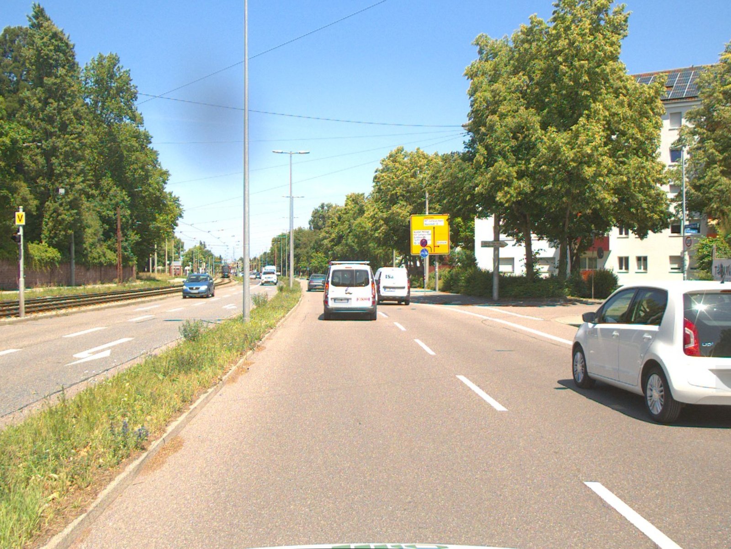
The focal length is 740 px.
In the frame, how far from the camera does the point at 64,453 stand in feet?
17.7

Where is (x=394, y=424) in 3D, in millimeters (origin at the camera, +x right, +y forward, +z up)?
(297, 7536, -1457)

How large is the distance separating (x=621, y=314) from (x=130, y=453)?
6.32 m

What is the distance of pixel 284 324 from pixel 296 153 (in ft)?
86.7

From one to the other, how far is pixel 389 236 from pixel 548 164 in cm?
3900

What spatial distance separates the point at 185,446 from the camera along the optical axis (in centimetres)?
640

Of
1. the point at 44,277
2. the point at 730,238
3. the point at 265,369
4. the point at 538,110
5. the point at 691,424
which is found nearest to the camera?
the point at 691,424

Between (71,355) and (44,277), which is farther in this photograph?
(44,277)

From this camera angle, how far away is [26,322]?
23.6m

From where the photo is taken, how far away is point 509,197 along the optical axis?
3619cm

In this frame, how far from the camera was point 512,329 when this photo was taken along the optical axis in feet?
66.4

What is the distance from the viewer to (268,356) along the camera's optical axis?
13435mm

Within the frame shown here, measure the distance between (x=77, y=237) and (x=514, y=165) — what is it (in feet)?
155

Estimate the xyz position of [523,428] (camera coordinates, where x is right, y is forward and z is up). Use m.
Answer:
(1.59, 7.45, -1.47)

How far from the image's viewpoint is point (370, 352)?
566 inches

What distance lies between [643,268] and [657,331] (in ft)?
180

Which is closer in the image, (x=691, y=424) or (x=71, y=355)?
(x=691, y=424)

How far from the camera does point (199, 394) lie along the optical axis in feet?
28.0

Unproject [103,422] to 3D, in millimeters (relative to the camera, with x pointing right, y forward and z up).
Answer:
(-2357, 6615, -1265)

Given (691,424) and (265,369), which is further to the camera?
(265,369)

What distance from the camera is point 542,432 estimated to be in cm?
732

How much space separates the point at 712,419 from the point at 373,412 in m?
3.63

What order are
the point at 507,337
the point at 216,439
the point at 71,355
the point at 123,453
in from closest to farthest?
the point at 123,453 → the point at 216,439 → the point at 71,355 → the point at 507,337
